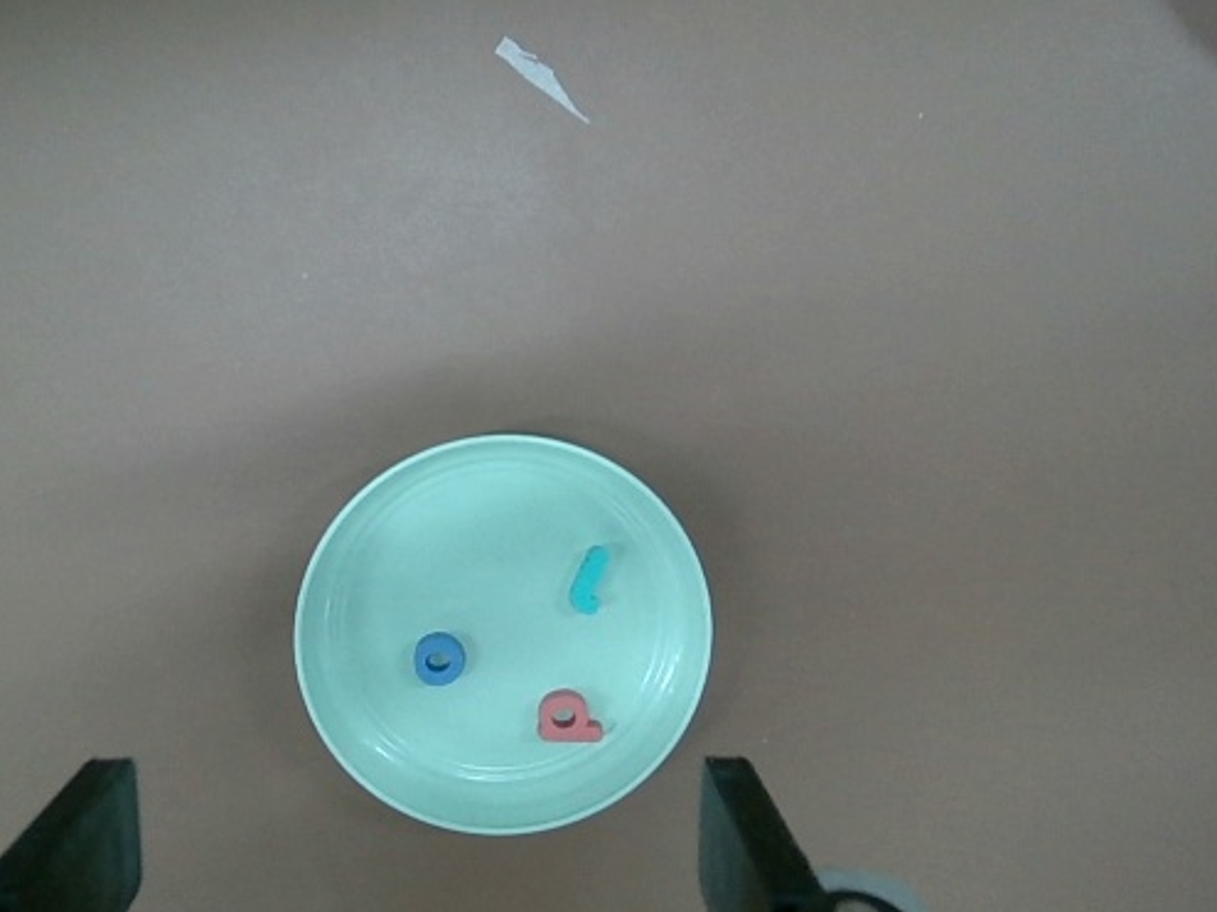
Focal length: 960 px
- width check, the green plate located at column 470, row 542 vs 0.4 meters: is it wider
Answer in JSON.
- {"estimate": false}
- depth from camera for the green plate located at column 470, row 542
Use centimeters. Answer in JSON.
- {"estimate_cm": 46.6}
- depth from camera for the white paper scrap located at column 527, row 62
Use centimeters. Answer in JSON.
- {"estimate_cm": 44.6}
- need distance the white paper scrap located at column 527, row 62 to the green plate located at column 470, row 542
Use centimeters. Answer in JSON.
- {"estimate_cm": 23.0}
